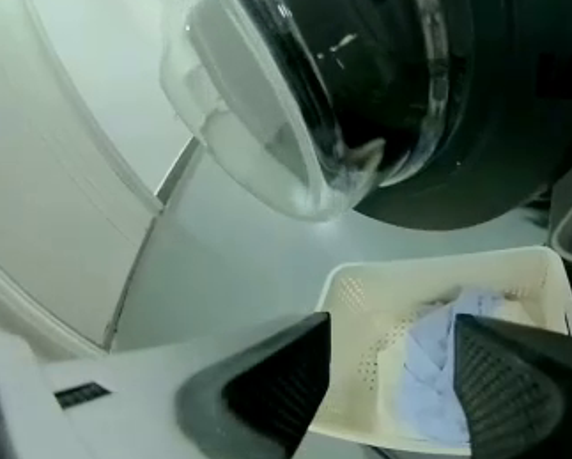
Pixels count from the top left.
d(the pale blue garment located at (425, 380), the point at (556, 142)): 37.0 cm
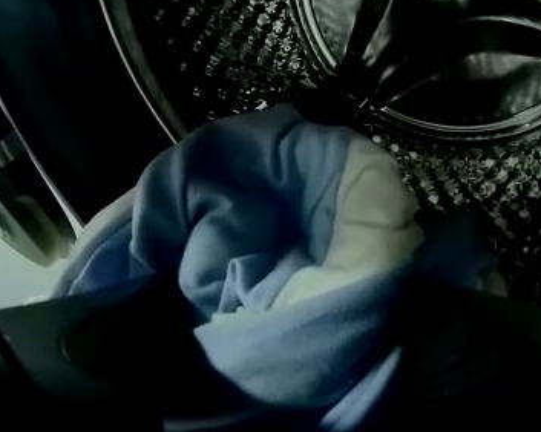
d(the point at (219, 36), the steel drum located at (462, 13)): 33.0 cm
